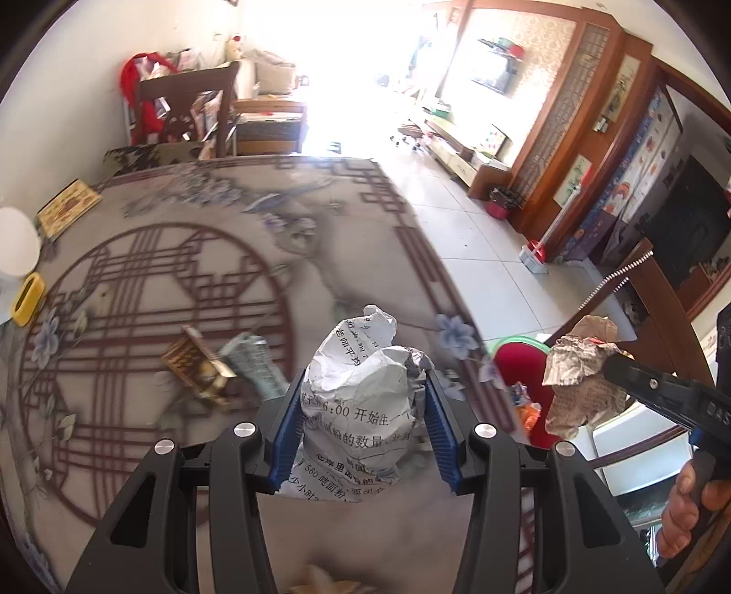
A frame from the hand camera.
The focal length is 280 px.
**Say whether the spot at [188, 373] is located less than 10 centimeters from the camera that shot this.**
No.

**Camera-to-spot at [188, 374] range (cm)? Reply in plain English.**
Close to 22.0 centimeters.

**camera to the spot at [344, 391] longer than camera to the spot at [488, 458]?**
Yes.

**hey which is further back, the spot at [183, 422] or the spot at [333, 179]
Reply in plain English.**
The spot at [333, 179] is the farther one.

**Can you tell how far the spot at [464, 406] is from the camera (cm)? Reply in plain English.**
Estimated at 8.9 centimeters.

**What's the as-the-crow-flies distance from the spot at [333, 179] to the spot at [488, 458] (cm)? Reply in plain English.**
My estimate is 54.1 centimeters.

